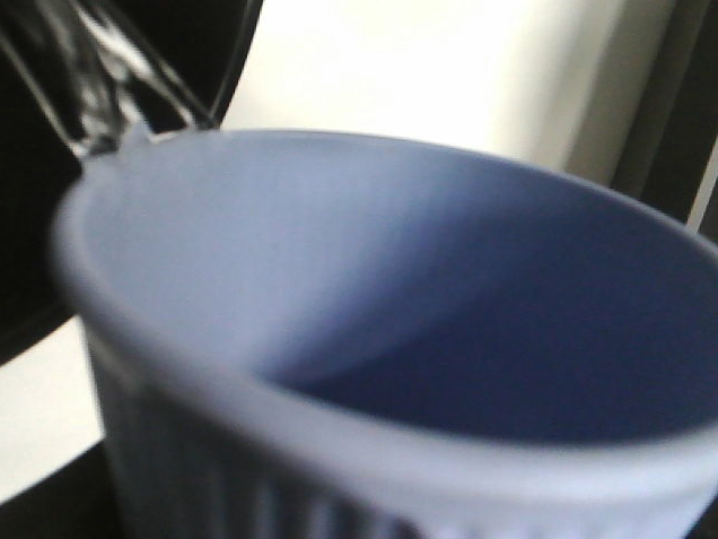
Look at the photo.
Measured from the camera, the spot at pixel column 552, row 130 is 33 centimeters away.
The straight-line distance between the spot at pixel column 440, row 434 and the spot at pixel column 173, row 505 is 5 centimeters.
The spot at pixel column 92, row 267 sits 6 centimeters from the camera.
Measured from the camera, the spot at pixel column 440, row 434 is 9 centimeters away.
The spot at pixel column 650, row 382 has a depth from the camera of 8 centimeters.
